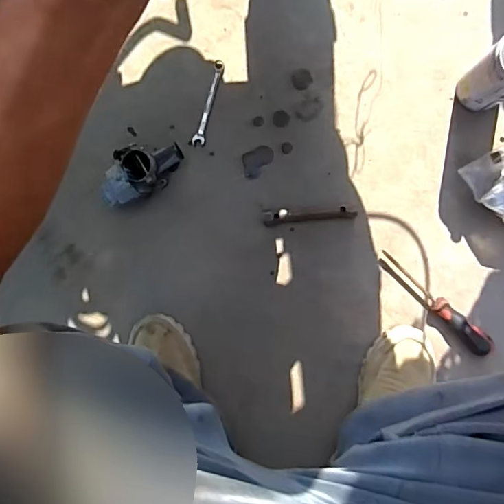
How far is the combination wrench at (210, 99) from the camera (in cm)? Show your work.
Edge pixels: (222, 62), (196, 146)
Physical span across the line of sight ≈ 13.6 cm
Span in the image = √((222 - 196)² + (146 - 62)²) = 88 px
Focal length ≈ 470 px
Distance = focal length · physical span / span in the image = 470 · 13.6 / 88 = 72.6 cm
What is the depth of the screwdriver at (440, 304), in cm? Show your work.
Edge pixels: (380, 257), (489, 352)
Physical span across the line of sight ≈ 21.3 cm
Span in the image = √((489 - 380)² + (352 - 257)²) = 145 px
Distance = focal length · physical span / span in the image = 470 · 21.3 / 145 = 69.0 cm
